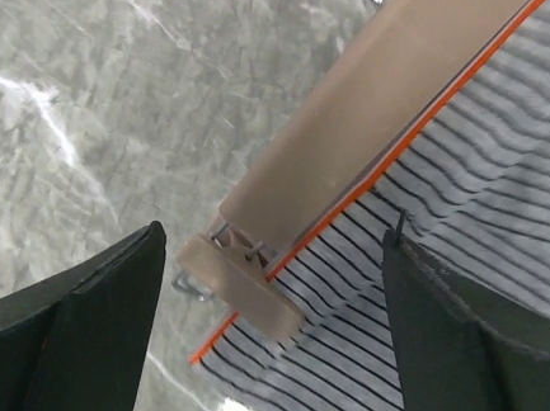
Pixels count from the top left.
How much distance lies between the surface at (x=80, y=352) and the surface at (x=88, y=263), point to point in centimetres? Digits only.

2.5

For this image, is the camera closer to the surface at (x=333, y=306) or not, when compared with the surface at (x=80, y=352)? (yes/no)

No.

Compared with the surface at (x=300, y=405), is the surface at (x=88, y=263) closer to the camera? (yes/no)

Yes.

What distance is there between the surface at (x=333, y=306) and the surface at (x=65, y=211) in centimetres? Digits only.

13.4

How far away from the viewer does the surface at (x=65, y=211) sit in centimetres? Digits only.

23.8

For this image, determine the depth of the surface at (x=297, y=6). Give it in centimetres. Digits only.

23.0

